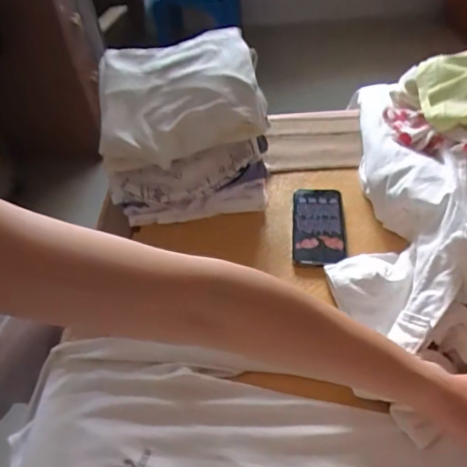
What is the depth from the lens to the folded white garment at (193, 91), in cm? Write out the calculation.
Edge pixels: (99, 98), (265, 98)
True size parallel to the image plane ≈ 24.5 cm
Size in the image = 265 − 99 = 166 px
Focal length ≈ 430 px
Distance = focal length × true size ÷ size in the image = 430 × 24.5 ÷ 166 = 63.5 cm
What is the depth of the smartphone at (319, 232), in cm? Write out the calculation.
Edge pixels: (319, 189), (319, 266)
True size parallel to the image plane ≈ 11.2 cm
Size in the image = 266 − 189 = 77 px
Distance = focal length × true size ÷ size in the image = 430 × 11.2 ÷ 77 = 62.5 cm
